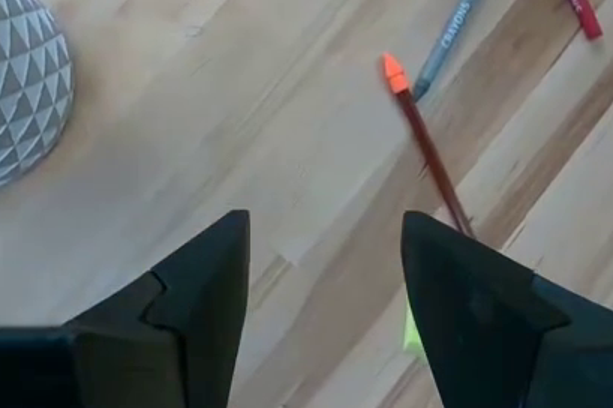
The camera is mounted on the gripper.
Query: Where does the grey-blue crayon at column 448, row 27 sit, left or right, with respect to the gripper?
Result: right
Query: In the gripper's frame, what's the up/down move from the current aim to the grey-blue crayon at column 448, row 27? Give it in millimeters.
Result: 25 mm up
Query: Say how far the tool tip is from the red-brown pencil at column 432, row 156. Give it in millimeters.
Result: approximately 197 mm
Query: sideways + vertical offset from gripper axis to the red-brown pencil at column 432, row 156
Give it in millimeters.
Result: 75 mm right and 47 mm down
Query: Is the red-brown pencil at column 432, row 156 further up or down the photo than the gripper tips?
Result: up
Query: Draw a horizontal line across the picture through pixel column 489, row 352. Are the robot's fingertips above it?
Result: yes
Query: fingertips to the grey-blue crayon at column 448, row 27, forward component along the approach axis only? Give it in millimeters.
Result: approximately 210 mm
